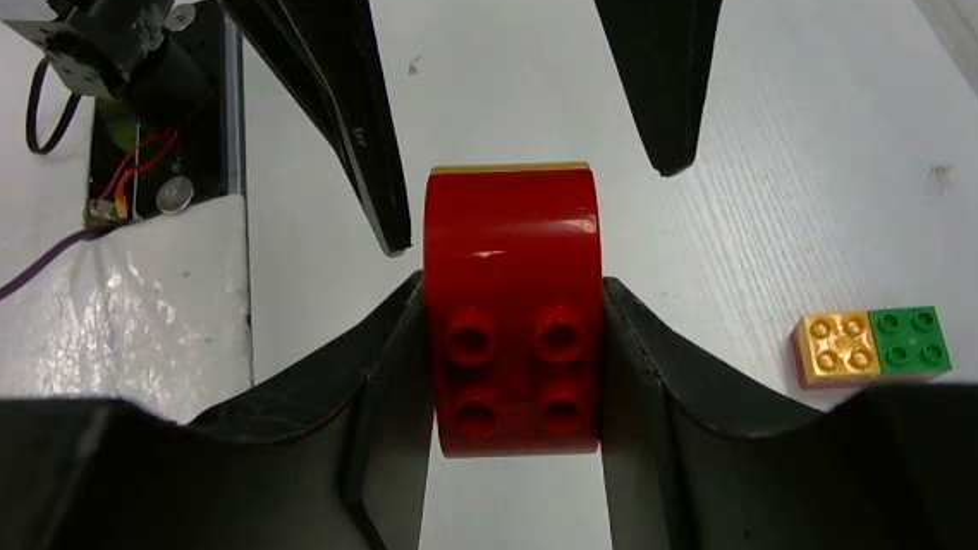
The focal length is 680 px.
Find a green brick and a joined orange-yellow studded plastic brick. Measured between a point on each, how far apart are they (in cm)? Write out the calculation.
Green brick: at (911, 349), depth ≈ 32.5 cm
Joined orange-yellow studded plastic brick: at (832, 342), depth ≈ 33.4 cm
Difference in the image plane ≈ 3.5 cm
Depth difference = 33.4 - 32.5 = 0.9 cm
Total distance = sqrt(difference in the image plane^2 + depth difference^2) = sqrt(3.5^2 + 0.9^2) = 3.6 cm
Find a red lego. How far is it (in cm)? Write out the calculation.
Location: (511, 231)
Edges: (509, 168), (518, 453)
Size in pixels = sqrt((518 - 509)^2 + (453 - 168)^2) = 285 px
True size ≈ 5.6 cm
Distance = focal length * true size / size in pixels = 680 * 5.6 / 285 = 13.4 cm
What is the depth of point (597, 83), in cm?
47.1
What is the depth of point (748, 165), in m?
0.42
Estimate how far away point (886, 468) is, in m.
0.04
